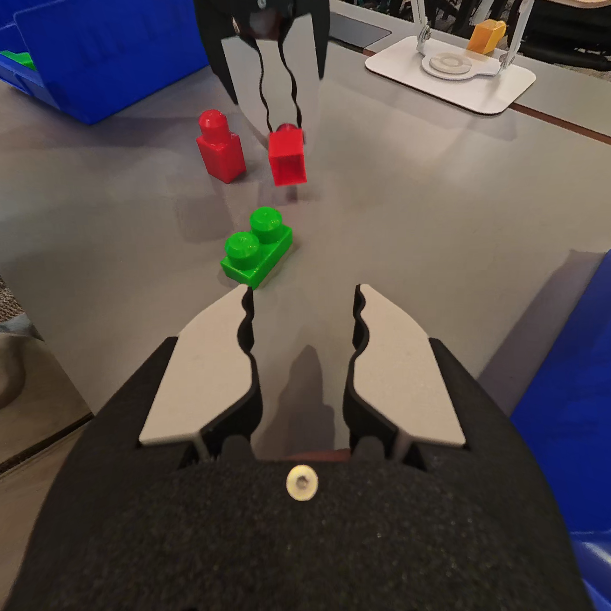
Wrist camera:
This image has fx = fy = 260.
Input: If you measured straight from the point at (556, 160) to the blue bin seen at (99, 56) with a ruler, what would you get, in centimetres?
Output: I'd say 55.1 cm.
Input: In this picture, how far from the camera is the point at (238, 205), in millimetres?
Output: 270 mm.
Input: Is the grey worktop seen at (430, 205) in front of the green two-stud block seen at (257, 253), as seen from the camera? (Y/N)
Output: N
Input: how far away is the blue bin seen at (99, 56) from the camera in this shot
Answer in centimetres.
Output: About 29.9 cm from the camera.
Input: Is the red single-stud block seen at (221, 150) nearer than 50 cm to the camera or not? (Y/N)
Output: Y
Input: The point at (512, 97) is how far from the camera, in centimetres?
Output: It's about 36.2 cm away.
